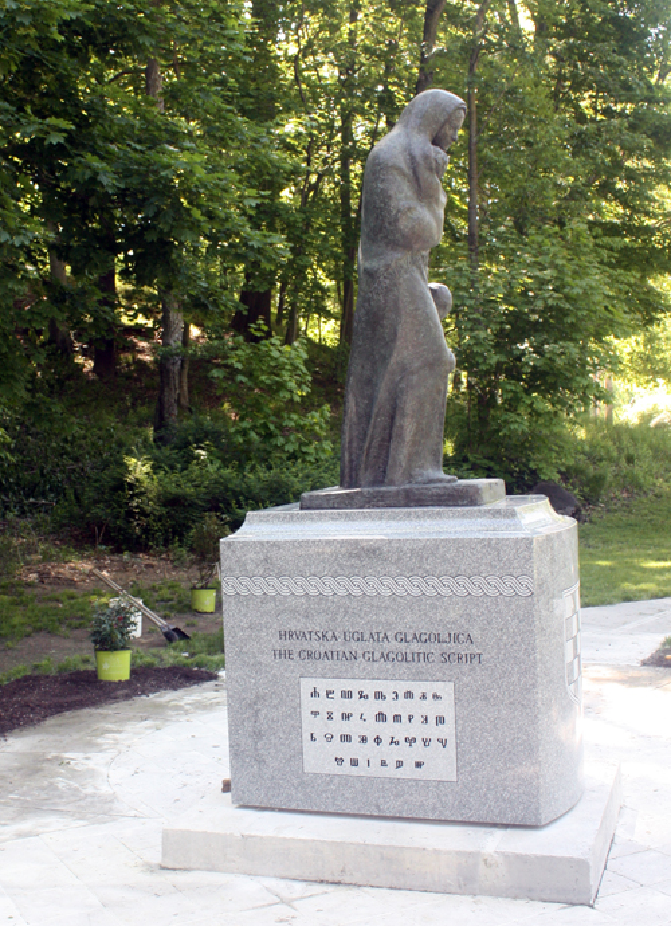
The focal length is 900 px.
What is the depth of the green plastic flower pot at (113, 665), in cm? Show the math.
Edge pixels: (96, 665), (130, 665)
Physical size ≈ 27.2 cm
Apparent size = 130 - 96 = 34 px
Depth = focal length · physical size / apparent size = 900 · 27.2 / 34 = 720.0 cm
